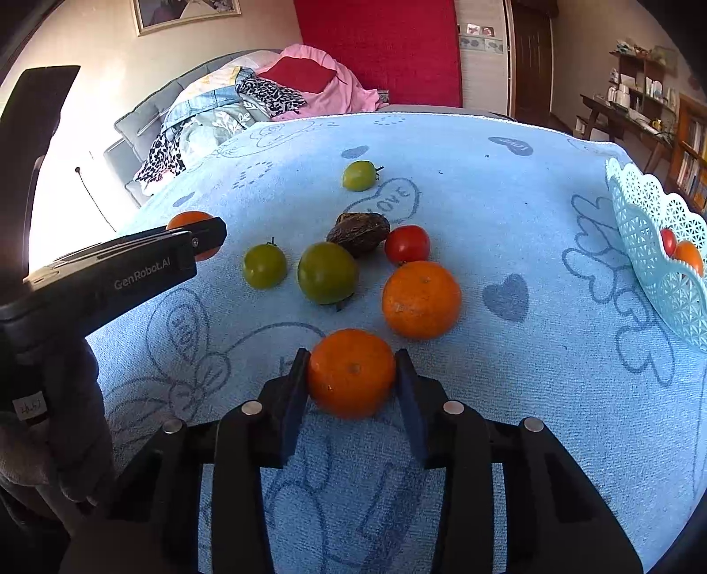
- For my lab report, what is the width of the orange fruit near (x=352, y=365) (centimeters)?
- 3.4 cm.
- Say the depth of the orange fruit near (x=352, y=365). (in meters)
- 0.100 m.
